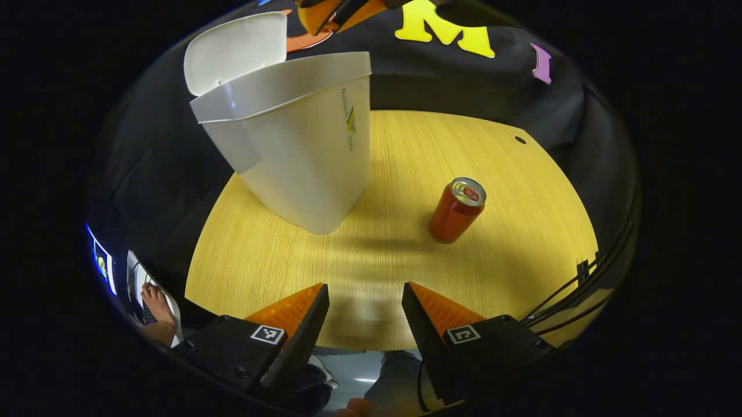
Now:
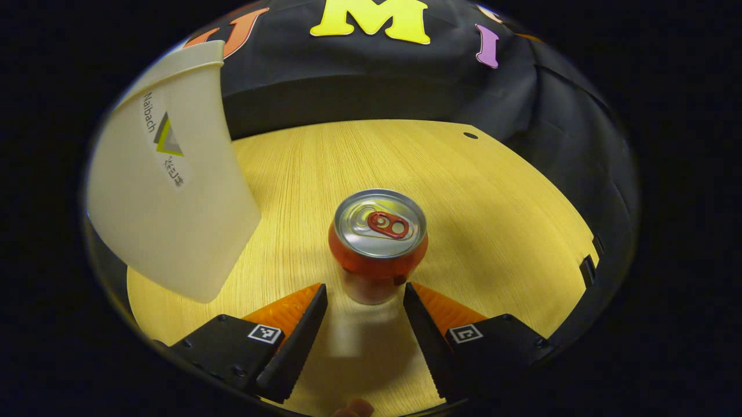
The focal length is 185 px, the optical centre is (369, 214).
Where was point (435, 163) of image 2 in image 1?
[487, 160]
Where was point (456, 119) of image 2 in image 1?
[512, 122]
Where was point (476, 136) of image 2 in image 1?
[525, 142]
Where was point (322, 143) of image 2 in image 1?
[406, 130]
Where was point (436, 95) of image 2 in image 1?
[497, 100]
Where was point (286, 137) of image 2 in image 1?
[374, 119]
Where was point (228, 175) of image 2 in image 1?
[362, 149]
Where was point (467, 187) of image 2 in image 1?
[506, 182]
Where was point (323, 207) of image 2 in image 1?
[413, 178]
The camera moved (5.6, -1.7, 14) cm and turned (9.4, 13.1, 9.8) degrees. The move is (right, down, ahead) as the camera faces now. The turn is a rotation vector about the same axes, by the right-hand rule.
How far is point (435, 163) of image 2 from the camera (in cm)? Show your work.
Match in image 1: (487, 160)
Lens distortion: too large to triangulate
Depth by eye ≈ 34.1 cm
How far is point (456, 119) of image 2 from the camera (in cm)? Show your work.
Match in image 1: (512, 122)
Lens distortion: too large to triangulate
Depth by eye ≈ 56.9 cm
